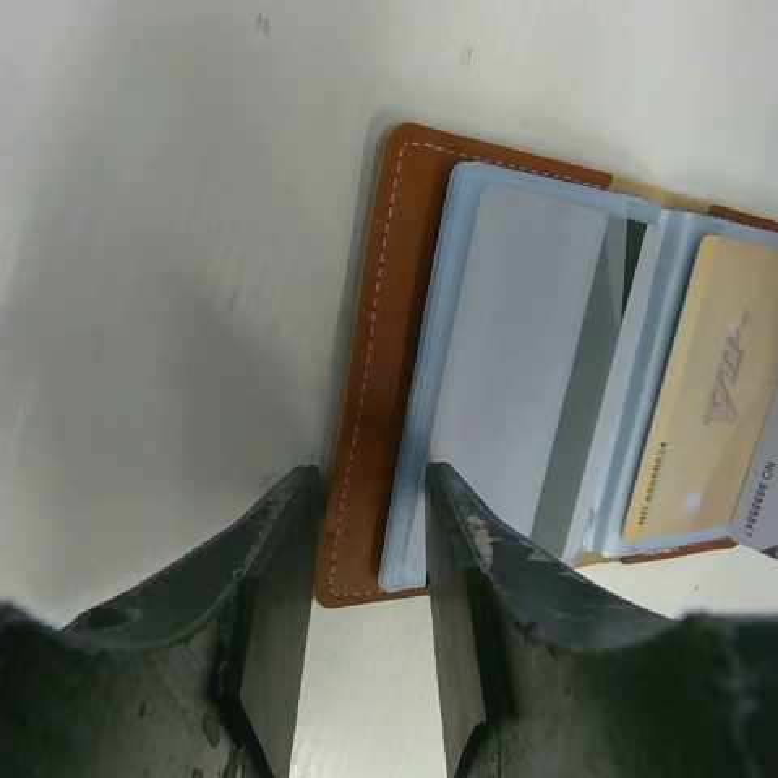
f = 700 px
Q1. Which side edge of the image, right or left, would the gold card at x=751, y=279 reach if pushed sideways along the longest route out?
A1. left

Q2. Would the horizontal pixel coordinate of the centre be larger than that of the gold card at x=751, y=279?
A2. no

